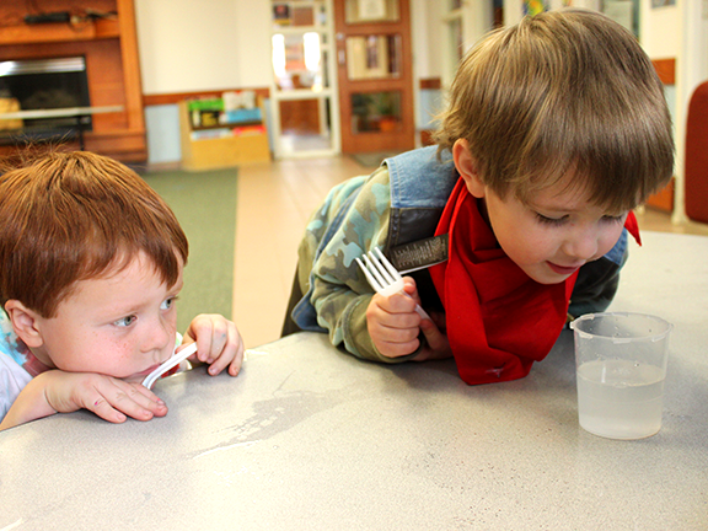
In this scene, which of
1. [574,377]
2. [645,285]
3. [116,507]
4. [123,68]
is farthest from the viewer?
[123,68]

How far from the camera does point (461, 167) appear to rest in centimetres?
76

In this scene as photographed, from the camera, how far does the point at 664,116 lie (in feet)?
2.14

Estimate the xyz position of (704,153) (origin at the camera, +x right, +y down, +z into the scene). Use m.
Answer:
(1.25, -0.40, 2.39)

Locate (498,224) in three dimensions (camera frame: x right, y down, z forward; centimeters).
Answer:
(16, -4, 73)

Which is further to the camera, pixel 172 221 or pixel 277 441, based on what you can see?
pixel 172 221

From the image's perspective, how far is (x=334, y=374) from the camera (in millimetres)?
767

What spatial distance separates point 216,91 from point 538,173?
21.6ft

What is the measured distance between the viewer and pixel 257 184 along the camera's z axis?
514 centimetres

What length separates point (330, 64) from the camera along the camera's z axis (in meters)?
7.18

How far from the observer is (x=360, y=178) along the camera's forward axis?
112 centimetres

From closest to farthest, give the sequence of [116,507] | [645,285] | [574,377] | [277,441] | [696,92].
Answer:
[116,507]
[277,441]
[574,377]
[645,285]
[696,92]

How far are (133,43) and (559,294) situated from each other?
6.18 metres

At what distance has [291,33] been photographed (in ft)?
23.2

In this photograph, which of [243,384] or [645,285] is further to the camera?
[645,285]

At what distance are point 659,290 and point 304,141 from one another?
274 inches

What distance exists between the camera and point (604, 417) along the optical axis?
1.94 ft

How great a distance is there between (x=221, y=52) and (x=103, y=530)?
267 inches

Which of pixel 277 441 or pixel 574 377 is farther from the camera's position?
pixel 574 377

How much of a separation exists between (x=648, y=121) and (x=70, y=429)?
625 mm

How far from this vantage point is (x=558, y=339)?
2.79ft

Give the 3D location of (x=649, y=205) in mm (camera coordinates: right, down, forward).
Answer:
(1644, -332, 3735)

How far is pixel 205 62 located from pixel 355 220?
6.27 m
